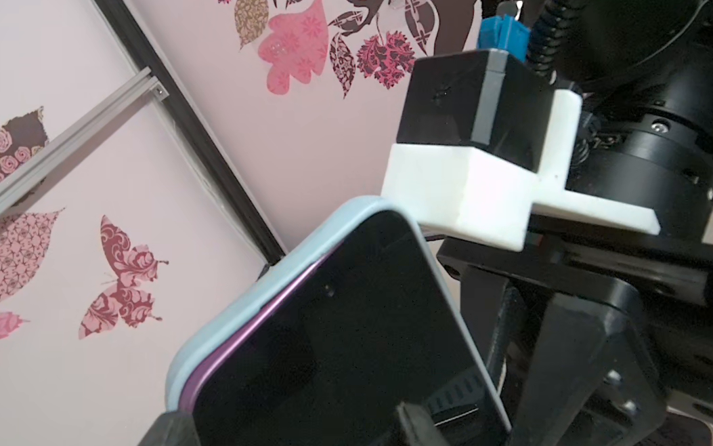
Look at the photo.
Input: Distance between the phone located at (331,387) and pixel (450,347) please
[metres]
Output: around 0.041 meters
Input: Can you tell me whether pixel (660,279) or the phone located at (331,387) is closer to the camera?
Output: the phone located at (331,387)
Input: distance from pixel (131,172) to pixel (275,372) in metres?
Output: around 0.738 meters
